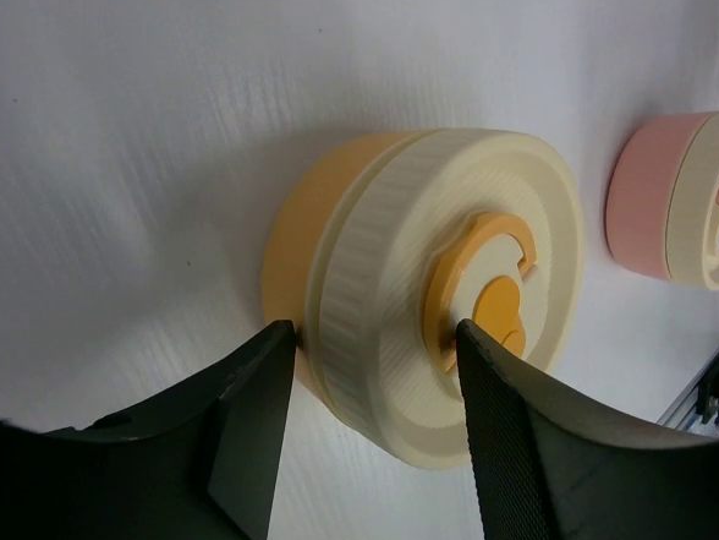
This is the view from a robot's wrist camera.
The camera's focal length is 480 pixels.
Please report the distance between the lens and the spot at 713,108.
a) 147.8cm
b) 39.5cm
c) 76.4cm

b)

Which has more distance from the camera: the spot at 121,290 or the spot at 714,365?
a) the spot at 714,365
b) the spot at 121,290

a)

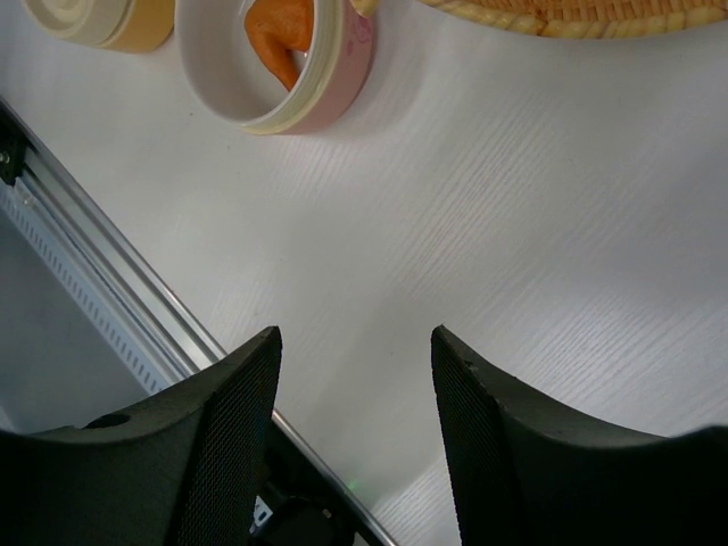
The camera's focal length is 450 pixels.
Please report the distance between the lens and the spot at 386,270.
a) 42.7cm
b) 29.6cm

b)

Which has more distance from the camera: the spot at 652,100 or the spot at 245,336?
a) the spot at 245,336
b) the spot at 652,100

a)

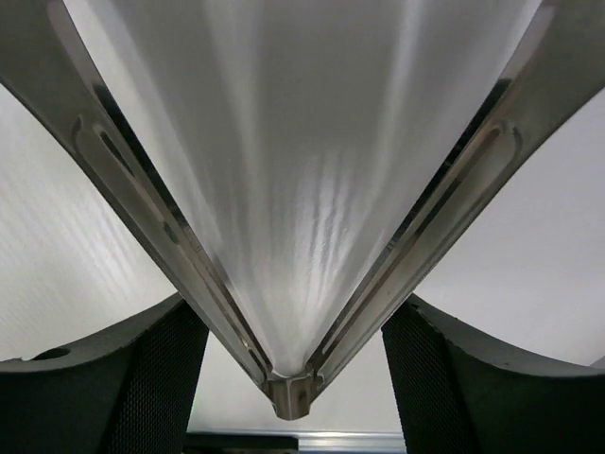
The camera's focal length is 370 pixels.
Please report the distance between the lens and the spot at 216,159.
a) 5.2cm
b) 20.4cm
c) 40.5cm
d) 10.3cm

d)

Which has more distance from the camera: the spot at 460,317 or the spot at 386,62?
a) the spot at 386,62
b) the spot at 460,317

b)

